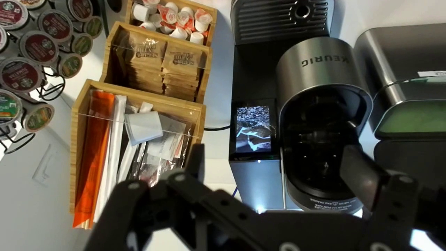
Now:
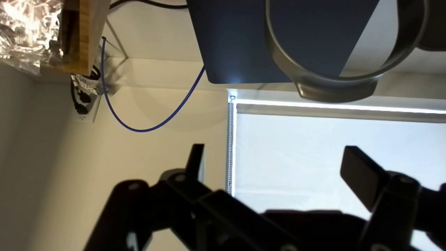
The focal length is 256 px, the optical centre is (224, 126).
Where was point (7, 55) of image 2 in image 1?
hidden
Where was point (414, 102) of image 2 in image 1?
hidden
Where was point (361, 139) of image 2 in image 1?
hidden
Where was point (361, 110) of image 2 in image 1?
hidden
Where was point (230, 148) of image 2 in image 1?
hidden
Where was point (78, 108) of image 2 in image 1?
hidden
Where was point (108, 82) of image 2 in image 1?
hidden
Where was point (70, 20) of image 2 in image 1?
hidden
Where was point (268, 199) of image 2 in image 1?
out of view
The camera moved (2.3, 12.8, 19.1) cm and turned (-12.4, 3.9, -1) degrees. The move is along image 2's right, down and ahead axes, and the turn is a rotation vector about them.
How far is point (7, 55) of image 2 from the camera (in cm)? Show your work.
Match in image 1: hidden, so can't triangulate
Depth: about 22.6 cm
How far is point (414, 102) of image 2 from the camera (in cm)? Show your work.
Match in image 1: hidden, so can't triangulate
Depth: about 90.4 cm
